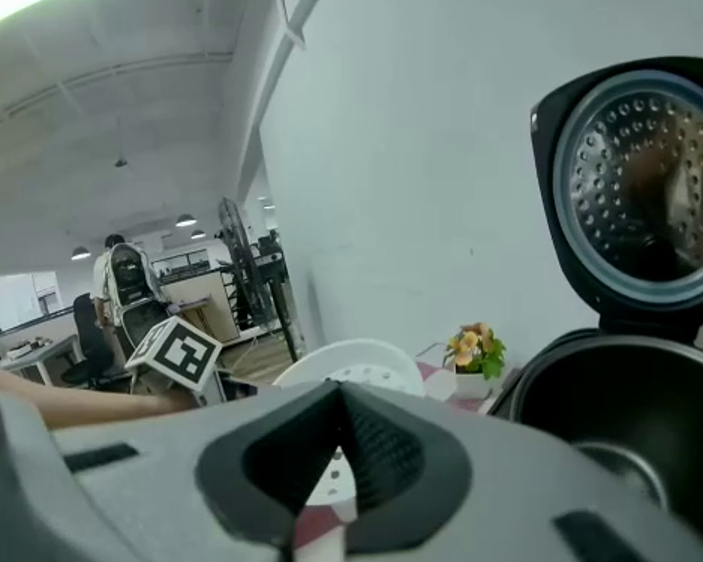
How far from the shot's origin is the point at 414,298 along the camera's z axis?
668 millimetres

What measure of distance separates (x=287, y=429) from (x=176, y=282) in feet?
9.786

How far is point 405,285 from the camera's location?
69.1 centimetres

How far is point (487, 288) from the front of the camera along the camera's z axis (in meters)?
0.456

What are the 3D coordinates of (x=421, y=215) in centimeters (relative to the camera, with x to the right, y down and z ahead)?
(18.3, -17.0, 56.0)

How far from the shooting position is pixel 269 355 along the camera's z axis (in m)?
2.464

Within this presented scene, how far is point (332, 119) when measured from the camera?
2.492 feet

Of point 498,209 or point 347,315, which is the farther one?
point 347,315

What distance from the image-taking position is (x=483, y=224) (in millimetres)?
426

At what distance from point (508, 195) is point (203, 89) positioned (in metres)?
3.617

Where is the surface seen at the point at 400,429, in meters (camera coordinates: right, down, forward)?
(0.017, 0.050, 0.069)

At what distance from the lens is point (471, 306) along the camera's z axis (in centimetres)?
50.5

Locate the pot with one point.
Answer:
(670,438)

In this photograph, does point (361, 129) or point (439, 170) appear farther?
point (361, 129)

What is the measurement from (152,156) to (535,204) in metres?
4.944

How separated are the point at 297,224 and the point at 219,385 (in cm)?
127.2

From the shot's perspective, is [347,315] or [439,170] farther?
[347,315]

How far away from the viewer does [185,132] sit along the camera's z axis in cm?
277.9
